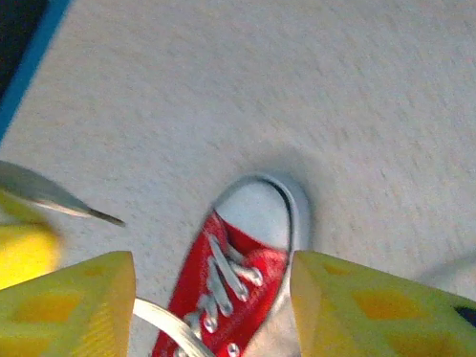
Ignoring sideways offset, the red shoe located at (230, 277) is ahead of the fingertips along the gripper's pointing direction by 13.4 cm.
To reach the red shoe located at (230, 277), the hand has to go right.
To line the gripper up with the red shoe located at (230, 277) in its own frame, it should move 1.6 cm to the right and 14.9 cm down.
